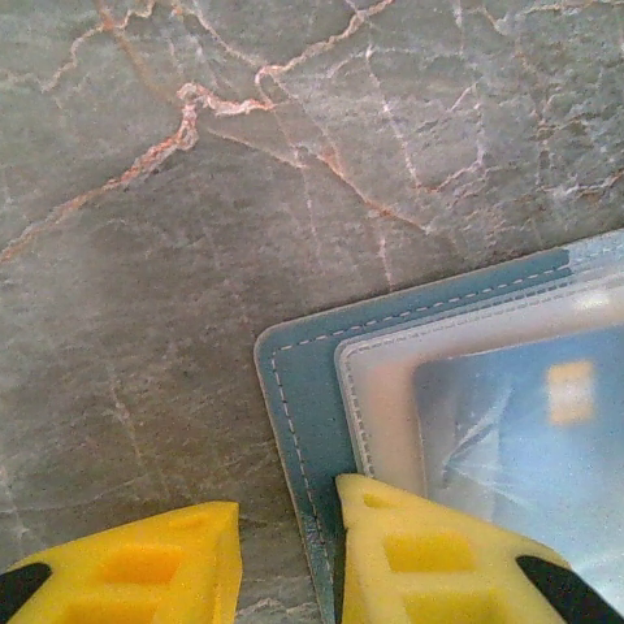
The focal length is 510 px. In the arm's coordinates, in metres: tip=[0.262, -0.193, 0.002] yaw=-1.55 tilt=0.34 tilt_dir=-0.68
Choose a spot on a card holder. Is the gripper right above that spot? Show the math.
Card holder: pixel (294, 351)
Spot straight below the gripper: (280, 501)
Gap right in the picture ≈ 0.004 m
Gap up in the picture ≈ 0.029 m
Picture right, in the arm's axes = (cos(yaw), sin(yaw)) = (cos(-1.55), sin(-1.55)) = (0.021, -1.000)
Picture up, in the arm's axes = (-sin(yaw), cos(yaw)) = (1.000, 0.021)
Move = gap right * picture right + gap up * picture up = 0.004 * (0.021, -1.000) + 0.029 * (1.000, 0.021) = (0.029, -0.003) m
Goal = tip + move = (0.262, -0.193) + (0.029, -0.003) = (0.291, -0.196) m
Length of the move = sqrt(0.029^2 + (-0.003)^2) = 0.029 m
Lined up (within 0.02 m)? 0.029 >= 0.02, so no
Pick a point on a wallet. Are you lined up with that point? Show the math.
Wallet: pixel (623, 278)
Spot straight below the gripper: (280, 501)
Gap right in the picture ≈ 0.064 m
Gap up in the picture ≈ 0.039 m
Picture right, in the arm's axes = (cos(yaw), sin(yaw)) = (cos(-1.55), sin(-1.55)) = (0.021, -1.000)
Picture up, in the arm's axes = (-sin(yaw), cos(yaw)) = (1.000, 0.021)
Move = gap right * picture right + gap up * picture up = 0.064 * (0.021, -1.000) + 0.039 * (1.000, 0.021) = (0.040, -0.063) m
Goal = tip + move = (0.262, -0.193) + (0.040, -0.063) = (0.302, -0.256) m
Length of the move = sqrt(0.040^2 + (-0.063)^2) = 0.075 m
Lined up (within 0.02 m)? 0.075 >= 0.02, so no
